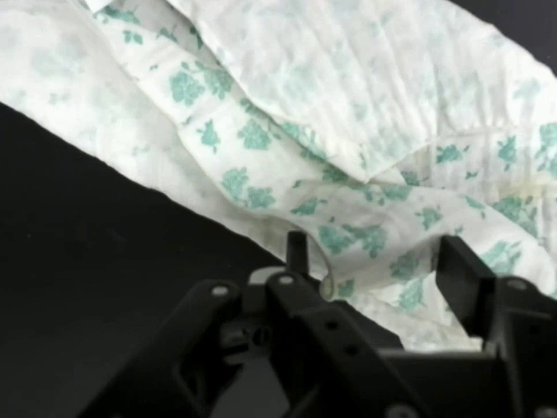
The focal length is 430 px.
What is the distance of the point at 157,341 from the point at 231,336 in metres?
0.022

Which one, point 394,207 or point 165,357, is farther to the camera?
point 394,207

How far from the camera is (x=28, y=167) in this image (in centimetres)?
23.0

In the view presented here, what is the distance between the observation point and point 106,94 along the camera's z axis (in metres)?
0.201

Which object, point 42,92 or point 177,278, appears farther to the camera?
point 177,278

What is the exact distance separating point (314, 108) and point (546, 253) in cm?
12.2

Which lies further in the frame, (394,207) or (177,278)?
(177,278)

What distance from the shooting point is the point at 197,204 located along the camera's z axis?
0.210 meters

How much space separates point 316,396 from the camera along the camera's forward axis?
8.4 centimetres

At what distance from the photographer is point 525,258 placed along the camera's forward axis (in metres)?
0.179

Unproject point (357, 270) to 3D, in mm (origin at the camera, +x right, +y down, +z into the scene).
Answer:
(31, 24, 167)

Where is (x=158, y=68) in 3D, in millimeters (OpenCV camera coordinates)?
(-51, -60, 185)

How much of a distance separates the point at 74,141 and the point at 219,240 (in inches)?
3.34

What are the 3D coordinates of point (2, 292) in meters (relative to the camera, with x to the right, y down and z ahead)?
(-0.164, 0.050, 0.261)

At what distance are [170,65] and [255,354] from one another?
12.8cm

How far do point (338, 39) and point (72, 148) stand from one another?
14.3cm

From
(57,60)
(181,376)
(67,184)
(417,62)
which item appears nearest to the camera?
(181,376)

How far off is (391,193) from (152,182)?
0.114 meters

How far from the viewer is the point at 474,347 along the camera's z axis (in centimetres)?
18.5

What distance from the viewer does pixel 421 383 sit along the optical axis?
0.085 metres

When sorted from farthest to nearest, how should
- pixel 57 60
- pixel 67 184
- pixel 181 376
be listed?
pixel 67 184, pixel 57 60, pixel 181 376

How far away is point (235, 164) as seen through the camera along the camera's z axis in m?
0.190

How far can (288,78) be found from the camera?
6.95 inches
